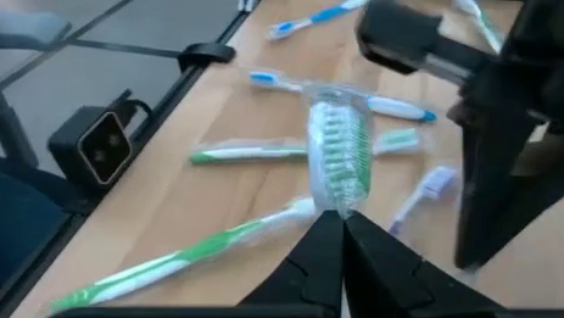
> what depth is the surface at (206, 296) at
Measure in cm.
24.1
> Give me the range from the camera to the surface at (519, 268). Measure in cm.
24.1
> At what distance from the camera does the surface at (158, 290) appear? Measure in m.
0.246
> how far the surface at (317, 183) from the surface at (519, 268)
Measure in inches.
7.7
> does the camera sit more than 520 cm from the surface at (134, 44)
No.
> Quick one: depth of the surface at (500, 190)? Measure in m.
0.167
